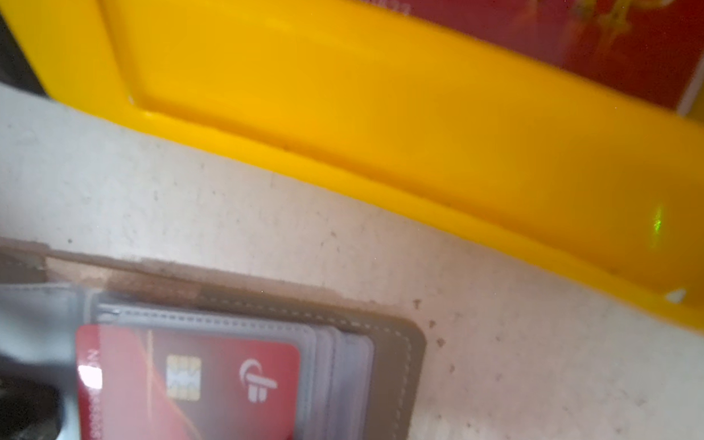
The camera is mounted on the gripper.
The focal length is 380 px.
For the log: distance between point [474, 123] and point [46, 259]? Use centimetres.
10.5

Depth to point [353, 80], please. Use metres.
0.050

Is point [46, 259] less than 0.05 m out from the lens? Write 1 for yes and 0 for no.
0

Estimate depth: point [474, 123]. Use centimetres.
5.2

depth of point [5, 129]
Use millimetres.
87

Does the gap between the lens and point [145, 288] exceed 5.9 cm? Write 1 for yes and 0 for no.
1

